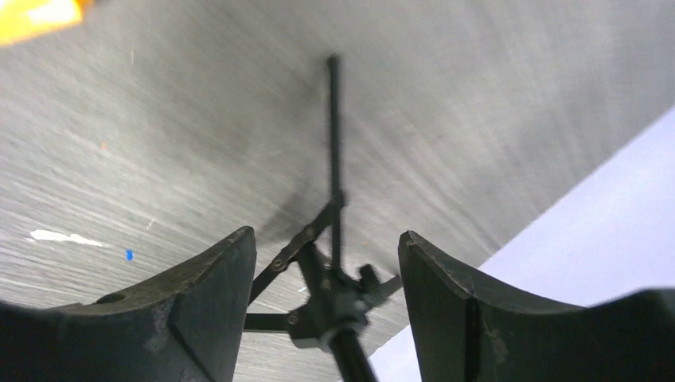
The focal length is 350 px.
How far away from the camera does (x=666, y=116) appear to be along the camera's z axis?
0.281 m

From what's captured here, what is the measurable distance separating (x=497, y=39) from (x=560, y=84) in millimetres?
69

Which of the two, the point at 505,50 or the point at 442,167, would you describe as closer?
the point at 505,50

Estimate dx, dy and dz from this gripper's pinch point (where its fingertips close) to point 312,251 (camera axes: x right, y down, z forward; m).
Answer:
(-0.009, 0.014, 0.047)

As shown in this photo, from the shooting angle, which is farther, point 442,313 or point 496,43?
point 496,43

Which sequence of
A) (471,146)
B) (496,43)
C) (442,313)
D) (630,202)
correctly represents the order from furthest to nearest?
(630,202), (471,146), (496,43), (442,313)

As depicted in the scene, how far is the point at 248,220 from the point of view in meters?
0.196

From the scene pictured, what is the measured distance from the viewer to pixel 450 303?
0.085 metres

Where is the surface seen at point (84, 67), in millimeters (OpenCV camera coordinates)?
(-93, -48, 128)

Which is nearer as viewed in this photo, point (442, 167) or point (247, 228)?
point (247, 228)

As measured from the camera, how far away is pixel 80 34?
0.122 m

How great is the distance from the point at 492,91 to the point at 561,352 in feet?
0.608

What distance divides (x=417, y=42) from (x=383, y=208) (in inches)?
4.06

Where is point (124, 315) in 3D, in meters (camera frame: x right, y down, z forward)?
(-0.035, 0.020, 0.056)

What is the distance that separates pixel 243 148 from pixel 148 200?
53mm

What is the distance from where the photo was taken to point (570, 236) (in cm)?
30.2

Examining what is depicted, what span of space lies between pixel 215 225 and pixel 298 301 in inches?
3.85

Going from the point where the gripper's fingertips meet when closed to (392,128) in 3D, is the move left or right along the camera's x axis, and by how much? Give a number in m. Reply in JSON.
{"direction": "right", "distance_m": 0.036}

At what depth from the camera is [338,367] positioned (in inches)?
5.99

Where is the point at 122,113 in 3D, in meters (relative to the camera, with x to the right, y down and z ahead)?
(-0.087, -0.034, 0.141)

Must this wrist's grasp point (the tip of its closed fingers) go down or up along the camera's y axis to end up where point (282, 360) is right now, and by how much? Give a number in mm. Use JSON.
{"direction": "down", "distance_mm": 124}

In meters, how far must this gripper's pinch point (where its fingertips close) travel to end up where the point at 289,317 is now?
0.051

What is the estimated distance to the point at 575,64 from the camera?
0.213m

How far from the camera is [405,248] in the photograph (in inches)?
5.32

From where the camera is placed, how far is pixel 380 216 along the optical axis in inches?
9.11

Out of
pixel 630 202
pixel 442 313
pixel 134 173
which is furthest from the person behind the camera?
pixel 630 202
